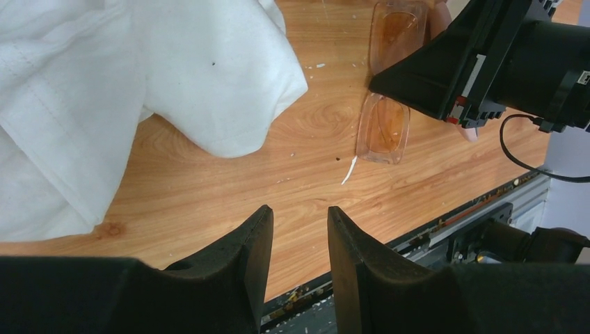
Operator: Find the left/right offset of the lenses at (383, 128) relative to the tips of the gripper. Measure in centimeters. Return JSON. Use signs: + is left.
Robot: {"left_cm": -8.6}
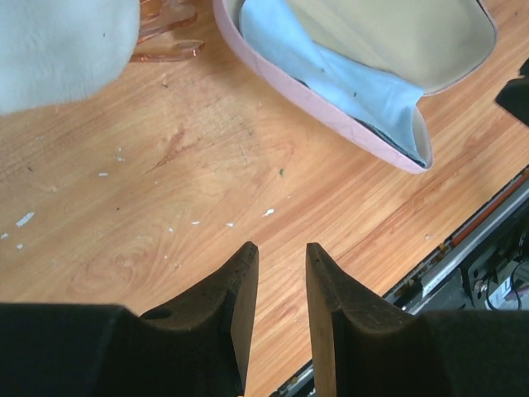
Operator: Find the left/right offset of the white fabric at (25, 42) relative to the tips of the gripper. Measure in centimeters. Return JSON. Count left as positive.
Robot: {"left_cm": 5.6}
